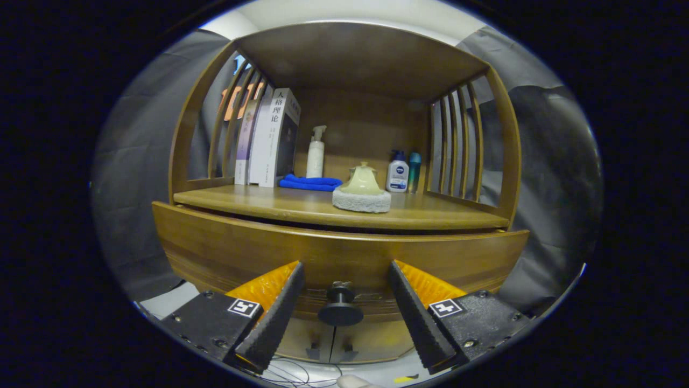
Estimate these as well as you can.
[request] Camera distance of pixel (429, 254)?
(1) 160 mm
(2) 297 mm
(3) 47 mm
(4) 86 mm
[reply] (1) 160 mm
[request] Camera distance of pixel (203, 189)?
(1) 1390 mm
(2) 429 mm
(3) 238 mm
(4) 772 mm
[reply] (3) 238 mm
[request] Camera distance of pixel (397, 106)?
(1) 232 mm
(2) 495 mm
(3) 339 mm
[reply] (2) 495 mm
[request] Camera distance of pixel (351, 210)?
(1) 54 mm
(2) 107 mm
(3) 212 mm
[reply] (3) 212 mm
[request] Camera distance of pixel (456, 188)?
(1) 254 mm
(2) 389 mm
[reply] (2) 389 mm
